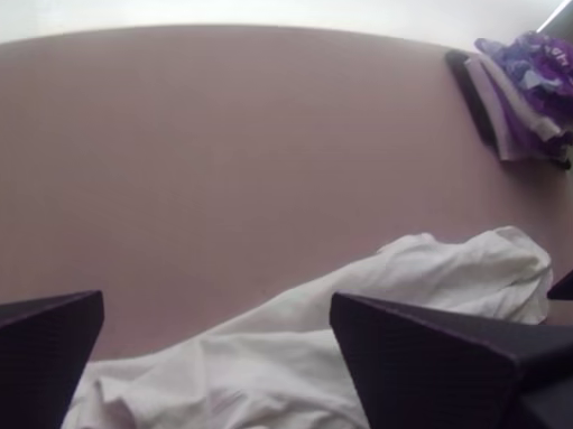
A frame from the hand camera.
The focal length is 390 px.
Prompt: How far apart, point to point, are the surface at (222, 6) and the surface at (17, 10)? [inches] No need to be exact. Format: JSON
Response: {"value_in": 12}

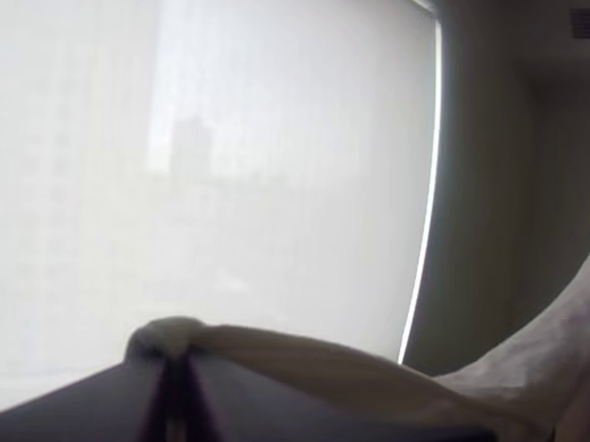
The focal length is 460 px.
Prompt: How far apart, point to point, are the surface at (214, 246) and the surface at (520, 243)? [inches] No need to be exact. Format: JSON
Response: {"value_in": 62}

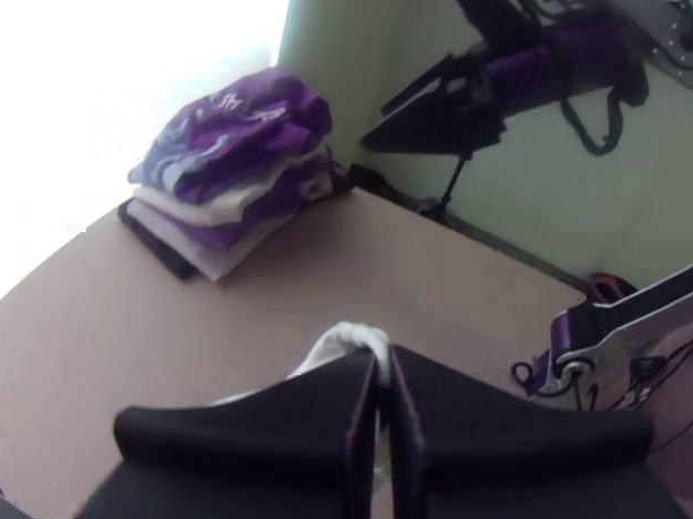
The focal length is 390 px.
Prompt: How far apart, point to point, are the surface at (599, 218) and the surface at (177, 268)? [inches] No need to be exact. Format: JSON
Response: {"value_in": 76}

